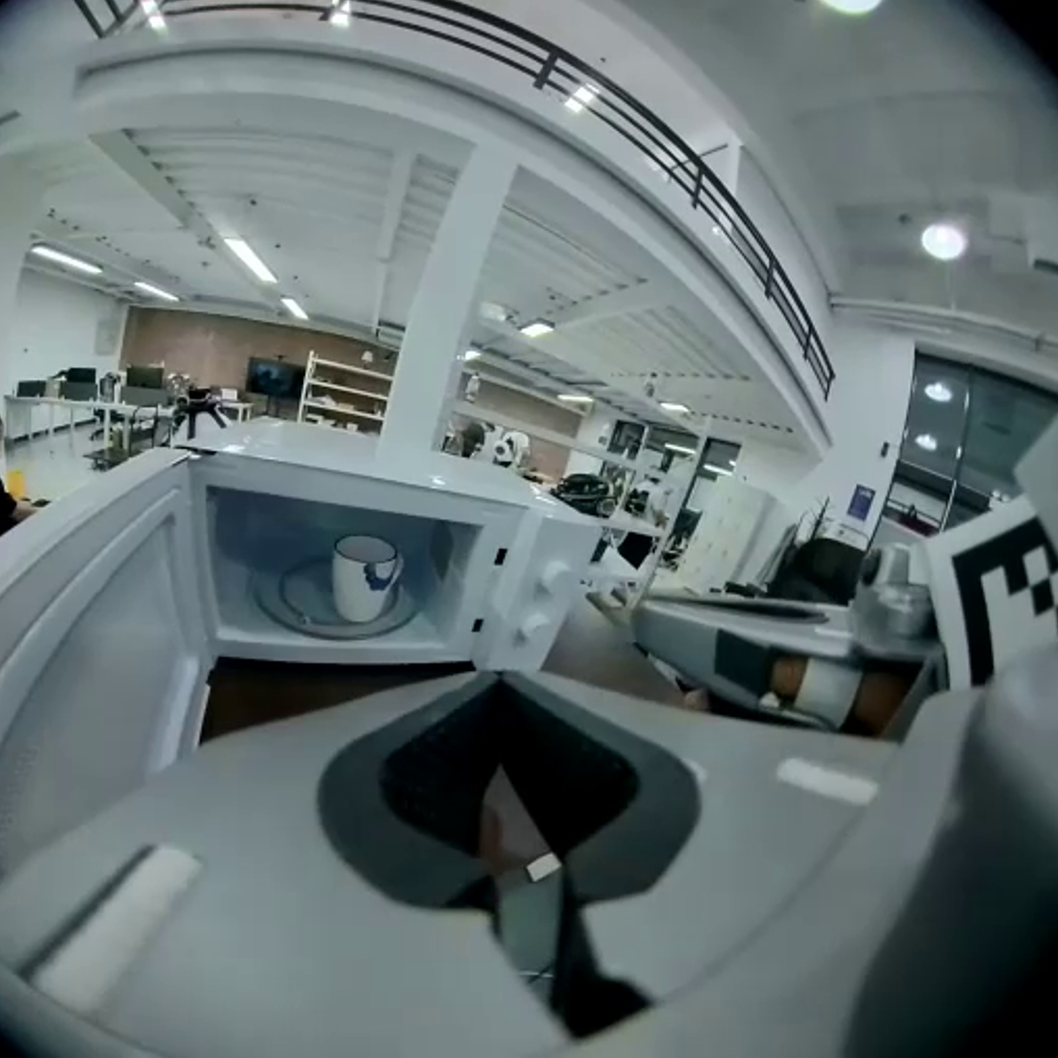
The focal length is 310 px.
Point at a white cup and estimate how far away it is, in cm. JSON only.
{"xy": [366, 564], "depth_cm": 32.2}
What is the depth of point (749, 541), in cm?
398.5
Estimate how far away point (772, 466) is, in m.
4.041
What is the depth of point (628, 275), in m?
1.906
